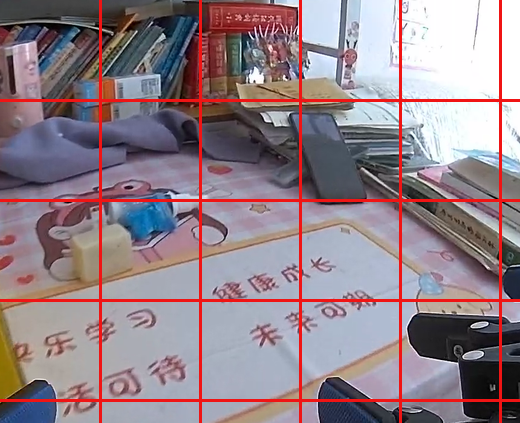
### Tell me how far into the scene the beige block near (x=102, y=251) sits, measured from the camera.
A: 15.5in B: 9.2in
A

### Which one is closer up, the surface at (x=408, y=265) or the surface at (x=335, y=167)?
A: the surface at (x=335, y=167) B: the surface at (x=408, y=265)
B

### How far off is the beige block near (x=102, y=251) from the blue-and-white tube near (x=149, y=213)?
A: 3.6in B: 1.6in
A

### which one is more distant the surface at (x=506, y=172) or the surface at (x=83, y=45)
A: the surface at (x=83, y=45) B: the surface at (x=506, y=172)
A

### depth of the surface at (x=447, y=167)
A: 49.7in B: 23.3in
B

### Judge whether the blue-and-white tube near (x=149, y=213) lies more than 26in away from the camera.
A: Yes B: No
B

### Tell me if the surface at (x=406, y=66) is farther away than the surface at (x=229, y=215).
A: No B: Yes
B

